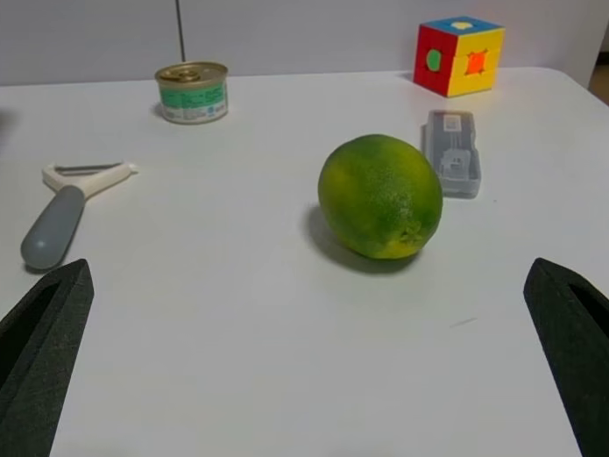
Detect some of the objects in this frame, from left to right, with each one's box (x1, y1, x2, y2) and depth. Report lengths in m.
vegetable peeler: [21, 162, 138, 270], 0.336 m
small tin can: [155, 61, 228, 124], 0.494 m
green citrus fruit: [318, 134, 443, 259], 0.296 m
colorful toy cube: [413, 17, 505, 96], 0.524 m
clear plastic case: [424, 111, 481, 198], 0.432 m

